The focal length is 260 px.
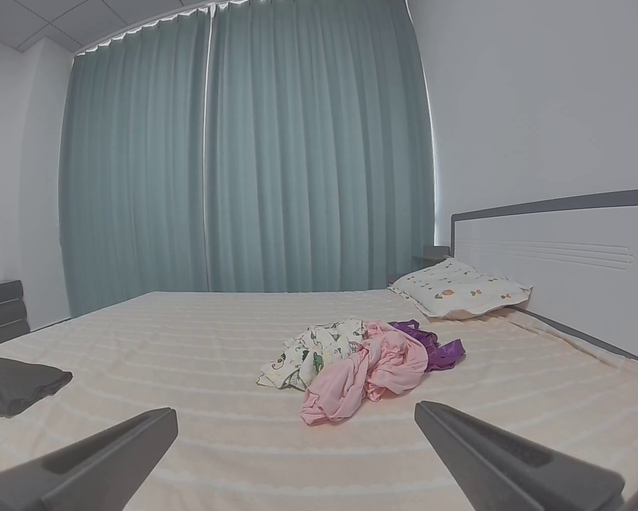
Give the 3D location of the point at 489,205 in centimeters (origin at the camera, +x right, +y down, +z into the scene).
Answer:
(87.5, -26.3, 122.5)

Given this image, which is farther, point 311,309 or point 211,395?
point 311,309

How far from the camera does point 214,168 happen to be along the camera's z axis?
184.7cm

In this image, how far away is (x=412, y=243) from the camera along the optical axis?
192.0cm

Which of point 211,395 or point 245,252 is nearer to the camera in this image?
point 211,395

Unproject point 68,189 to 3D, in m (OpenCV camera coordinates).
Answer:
(-2.364, -0.706, 1.819)

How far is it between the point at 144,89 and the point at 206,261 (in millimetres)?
1654

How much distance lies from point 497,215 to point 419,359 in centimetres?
97.0

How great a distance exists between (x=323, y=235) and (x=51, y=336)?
1.675m

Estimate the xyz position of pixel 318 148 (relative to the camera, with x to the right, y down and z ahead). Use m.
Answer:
(0.006, -0.781, 1.859)

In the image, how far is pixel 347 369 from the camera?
1.513 feet

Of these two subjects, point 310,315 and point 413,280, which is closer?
point 310,315

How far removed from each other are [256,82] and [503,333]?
86.58 inches

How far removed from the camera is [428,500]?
0.231m

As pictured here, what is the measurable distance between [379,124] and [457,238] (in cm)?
100.5

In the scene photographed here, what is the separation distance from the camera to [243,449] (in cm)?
32.3

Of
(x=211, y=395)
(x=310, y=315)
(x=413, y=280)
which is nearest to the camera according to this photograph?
(x=211, y=395)

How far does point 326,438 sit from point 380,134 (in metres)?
1.967

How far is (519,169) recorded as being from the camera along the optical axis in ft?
3.231

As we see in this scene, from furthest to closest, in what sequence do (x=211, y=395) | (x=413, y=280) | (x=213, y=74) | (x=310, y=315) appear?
(x=213, y=74), (x=413, y=280), (x=310, y=315), (x=211, y=395)

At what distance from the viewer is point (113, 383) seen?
44.5cm

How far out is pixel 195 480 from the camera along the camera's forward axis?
246mm

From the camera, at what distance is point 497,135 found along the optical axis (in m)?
1.116
